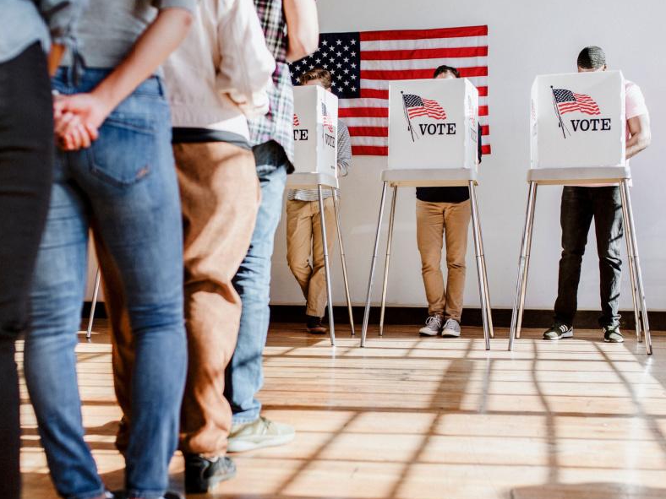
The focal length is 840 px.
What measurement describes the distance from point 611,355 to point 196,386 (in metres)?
2.53

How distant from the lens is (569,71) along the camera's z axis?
5.14 meters

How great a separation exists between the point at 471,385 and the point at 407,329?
213cm

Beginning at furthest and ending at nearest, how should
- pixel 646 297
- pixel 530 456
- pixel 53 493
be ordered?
pixel 646 297, pixel 530 456, pixel 53 493

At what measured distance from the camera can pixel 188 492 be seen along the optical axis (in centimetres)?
157

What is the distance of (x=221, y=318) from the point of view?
5.18 feet

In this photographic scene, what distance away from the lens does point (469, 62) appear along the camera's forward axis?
17.2 ft

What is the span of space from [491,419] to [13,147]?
1.66m

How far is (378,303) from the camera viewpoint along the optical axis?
532cm

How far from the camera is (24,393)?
8.55 feet

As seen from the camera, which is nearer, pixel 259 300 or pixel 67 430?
pixel 67 430

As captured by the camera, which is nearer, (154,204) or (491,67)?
(154,204)

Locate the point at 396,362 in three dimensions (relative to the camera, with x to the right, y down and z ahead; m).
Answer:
(0.25, 0.45, 3.34)

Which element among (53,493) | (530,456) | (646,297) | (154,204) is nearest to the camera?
(154,204)

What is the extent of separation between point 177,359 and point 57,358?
0.18 metres

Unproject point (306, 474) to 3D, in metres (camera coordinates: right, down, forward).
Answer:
(-0.05, 0.46, 1.70)

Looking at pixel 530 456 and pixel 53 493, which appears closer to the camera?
pixel 53 493

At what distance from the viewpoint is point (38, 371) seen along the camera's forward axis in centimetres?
125

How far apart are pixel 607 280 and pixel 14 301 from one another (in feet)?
12.6

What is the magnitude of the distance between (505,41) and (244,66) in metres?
4.05

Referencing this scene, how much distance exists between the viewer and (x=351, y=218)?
212 inches

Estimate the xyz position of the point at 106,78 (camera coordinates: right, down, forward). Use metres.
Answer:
(-0.32, -0.24, 1.18)

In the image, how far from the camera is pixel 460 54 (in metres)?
5.24
